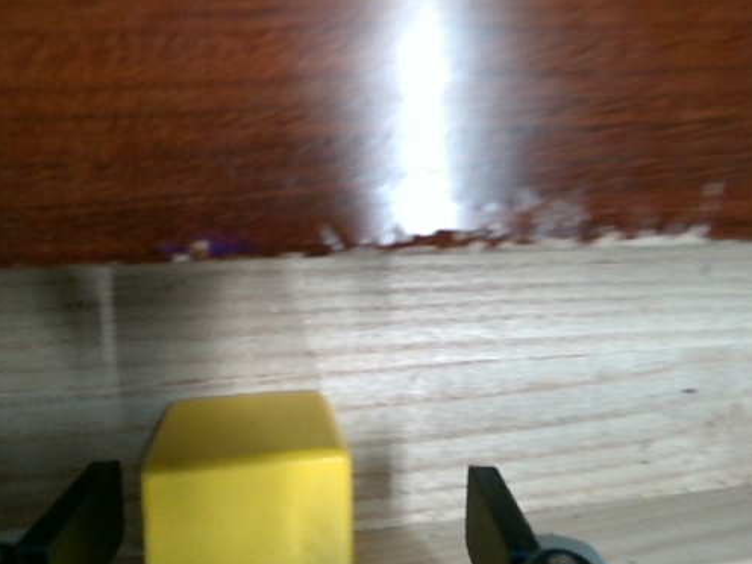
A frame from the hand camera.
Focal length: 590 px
- Quick one: lateral offset from the jaws to the block at <249, 508> (centimeters)?
- 1.0 cm to the left
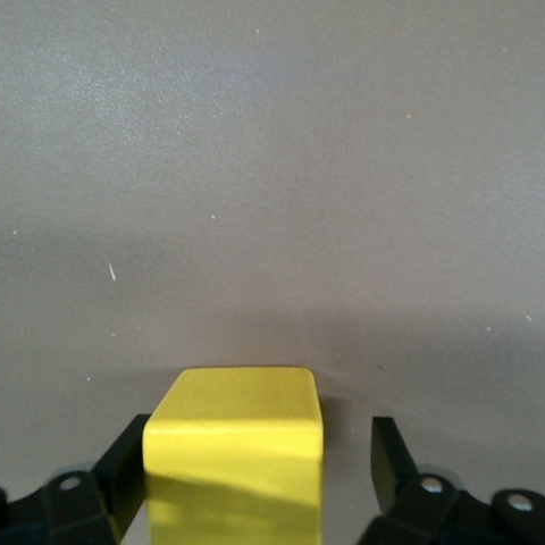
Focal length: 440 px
- Quick one: lateral offset from the jaws to the yellow block at <237, 449> (centimeters)?
- 0.6 cm to the left
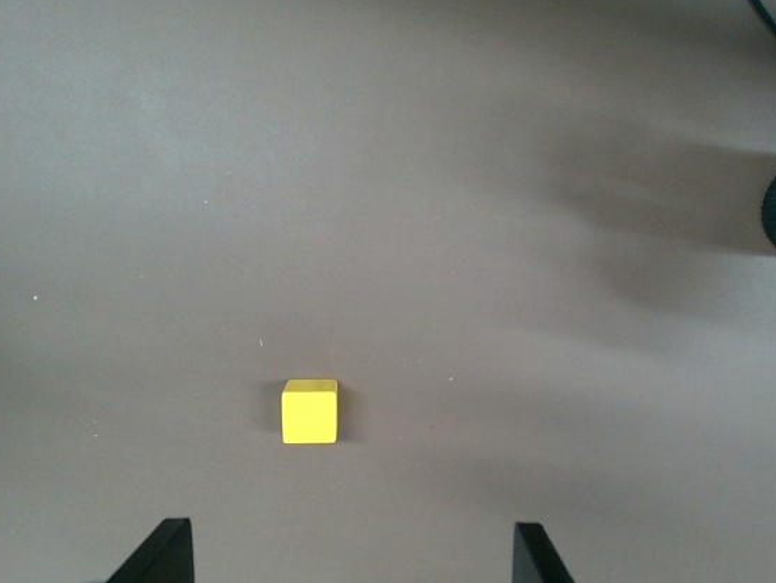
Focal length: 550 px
- Quick one: lateral offset from the jaws to the block (centimeters)?
- 6.2 cm to the left
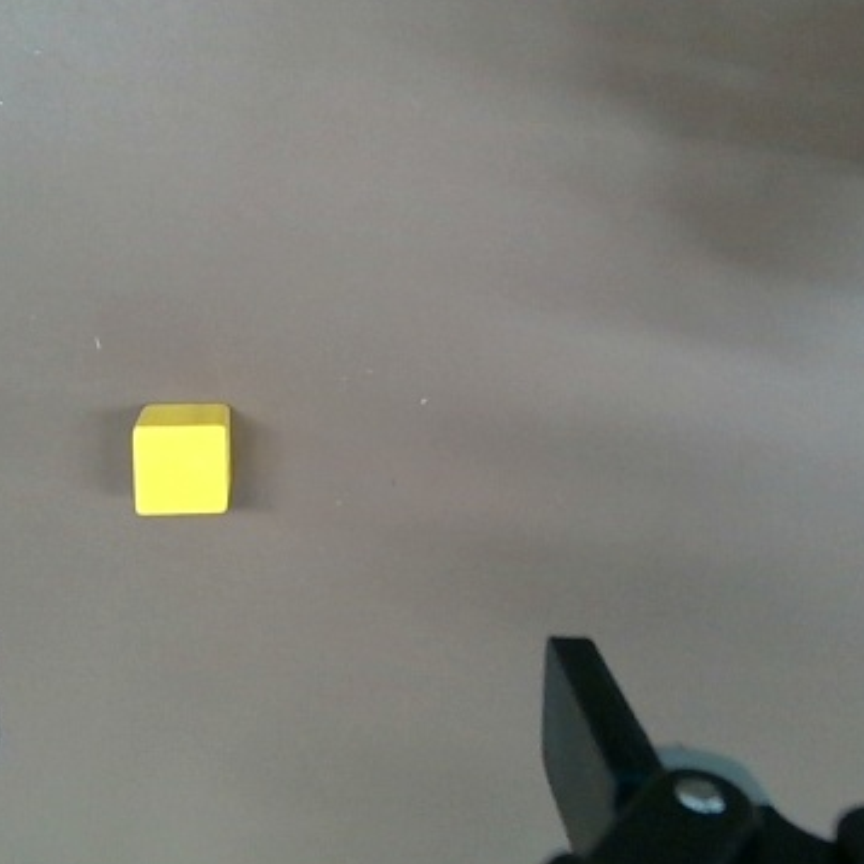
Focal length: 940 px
- Quick one: lateral offset from the jaws to the small yellow block (centimeters)?
- 7.0 cm to the left
